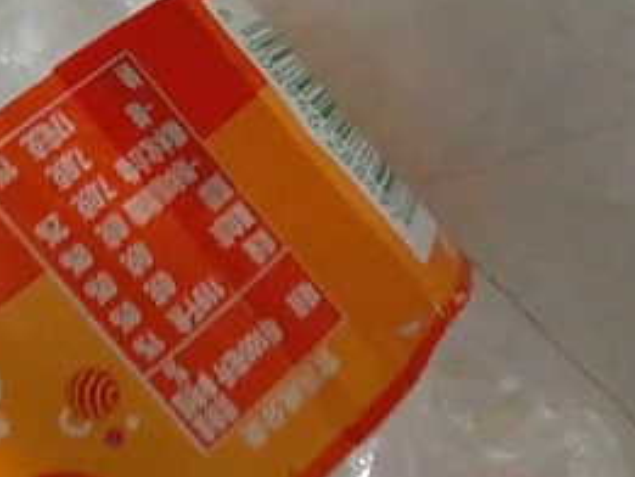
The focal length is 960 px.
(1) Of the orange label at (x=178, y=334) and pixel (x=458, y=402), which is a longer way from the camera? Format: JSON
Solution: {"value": "pixel (x=458, y=402)"}
